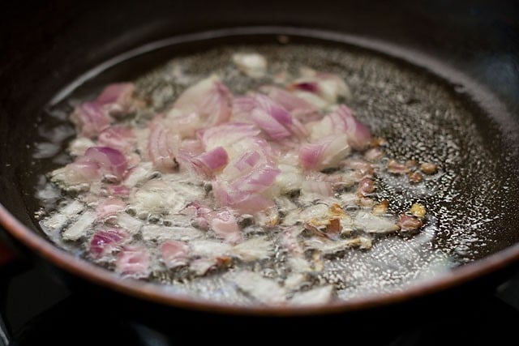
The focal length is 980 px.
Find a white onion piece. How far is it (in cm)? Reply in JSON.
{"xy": [293, 104], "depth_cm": 34.6}
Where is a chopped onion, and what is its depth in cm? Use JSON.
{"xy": [268, 117], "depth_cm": 33.1}
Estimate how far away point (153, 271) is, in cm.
29.0
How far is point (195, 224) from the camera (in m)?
0.30
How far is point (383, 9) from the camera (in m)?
0.39
